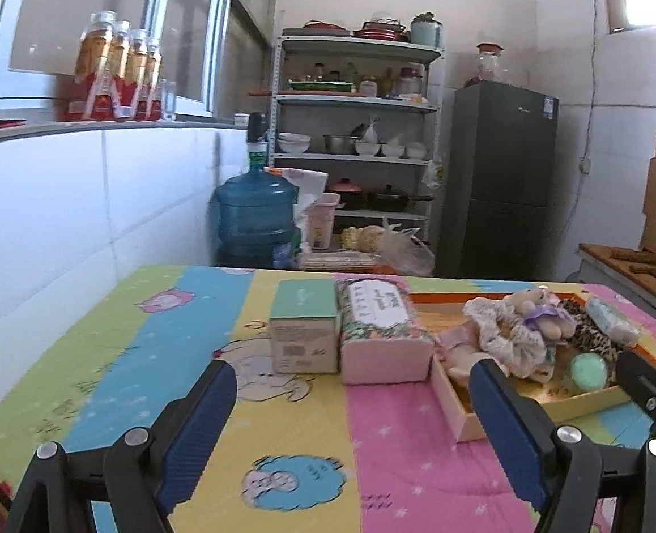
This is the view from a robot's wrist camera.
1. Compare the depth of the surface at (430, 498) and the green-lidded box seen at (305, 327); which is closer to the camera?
surface at (430, 498)
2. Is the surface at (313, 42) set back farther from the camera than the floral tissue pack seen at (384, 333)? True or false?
True.
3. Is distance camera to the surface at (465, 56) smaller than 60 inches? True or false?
False.
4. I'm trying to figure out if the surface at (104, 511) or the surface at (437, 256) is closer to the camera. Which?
surface at (104, 511)
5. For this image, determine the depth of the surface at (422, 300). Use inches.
17.5
